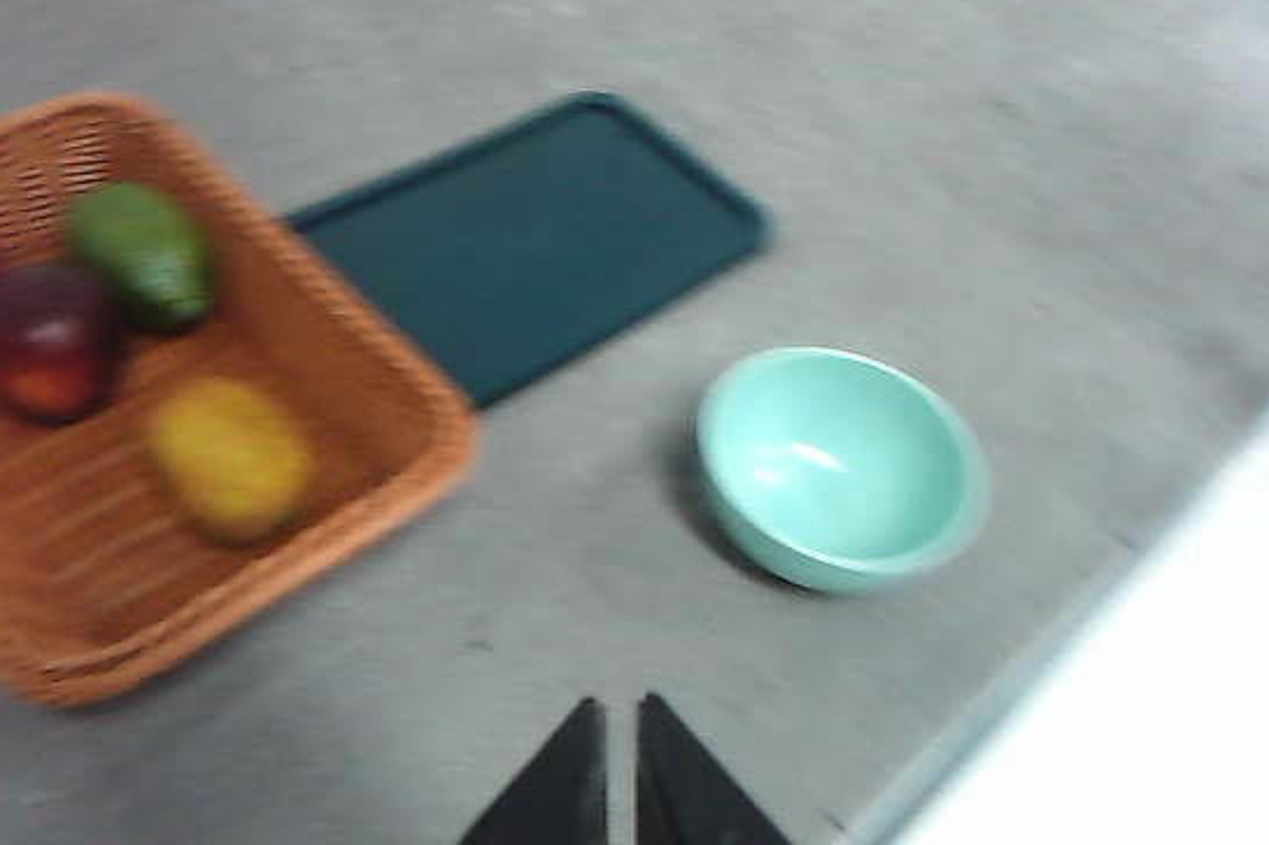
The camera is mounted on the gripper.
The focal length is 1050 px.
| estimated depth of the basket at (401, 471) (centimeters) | 45.1 |
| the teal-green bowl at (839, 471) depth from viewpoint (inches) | 19.9 |
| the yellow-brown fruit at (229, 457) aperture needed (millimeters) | 54 |
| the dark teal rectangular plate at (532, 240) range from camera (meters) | 0.587 |
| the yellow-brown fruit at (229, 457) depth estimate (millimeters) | 415 |
